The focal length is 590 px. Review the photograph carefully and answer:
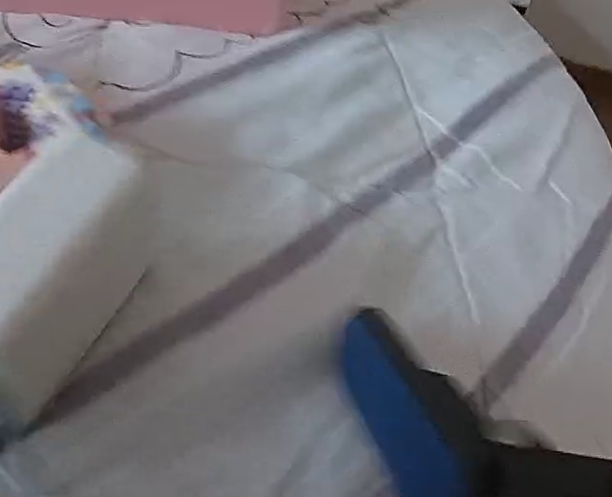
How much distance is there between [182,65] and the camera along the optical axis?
18.5 centimetres

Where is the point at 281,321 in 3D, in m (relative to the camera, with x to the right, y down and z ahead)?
(-0.005, 0.016, 0.132)

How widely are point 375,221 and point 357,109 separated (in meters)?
0.047

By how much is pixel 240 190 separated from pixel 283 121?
3.4cm

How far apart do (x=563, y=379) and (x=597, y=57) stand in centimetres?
182.8

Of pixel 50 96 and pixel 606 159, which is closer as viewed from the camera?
pixel 50 96

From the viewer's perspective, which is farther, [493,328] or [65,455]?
[493,328]

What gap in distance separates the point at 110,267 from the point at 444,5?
0.692 ft

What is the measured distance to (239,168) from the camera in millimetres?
159

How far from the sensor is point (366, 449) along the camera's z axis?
11.7cm

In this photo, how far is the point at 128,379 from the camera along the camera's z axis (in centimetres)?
11.5

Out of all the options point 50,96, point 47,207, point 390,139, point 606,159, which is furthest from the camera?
point 606,159

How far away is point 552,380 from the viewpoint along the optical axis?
0.138 m

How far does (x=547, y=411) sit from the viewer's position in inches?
5.18

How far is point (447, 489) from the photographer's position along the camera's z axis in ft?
0.257

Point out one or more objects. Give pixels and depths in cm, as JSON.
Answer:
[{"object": "white rectangular foam block", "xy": [42, 269], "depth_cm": 9.1}]

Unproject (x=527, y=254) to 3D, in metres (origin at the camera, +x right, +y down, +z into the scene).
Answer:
(0.065, 0.004, 0.162)

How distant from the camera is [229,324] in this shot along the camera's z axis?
12.8 cm
